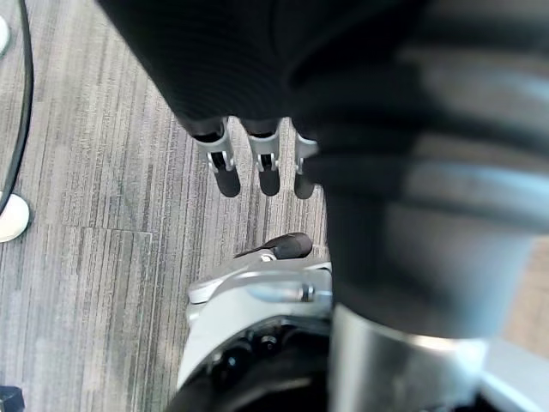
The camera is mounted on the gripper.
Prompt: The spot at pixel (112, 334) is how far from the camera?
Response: roughly 554 mm

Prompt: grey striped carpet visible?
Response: yes

